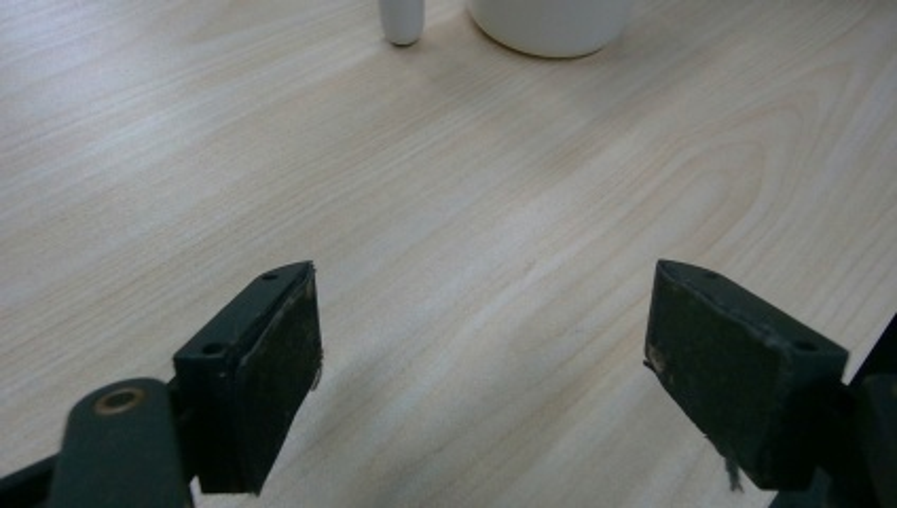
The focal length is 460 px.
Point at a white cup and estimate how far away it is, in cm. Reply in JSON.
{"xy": [555, 28], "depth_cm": 17.7}
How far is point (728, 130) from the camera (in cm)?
17.4
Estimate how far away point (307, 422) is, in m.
0.113
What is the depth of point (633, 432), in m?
0.116
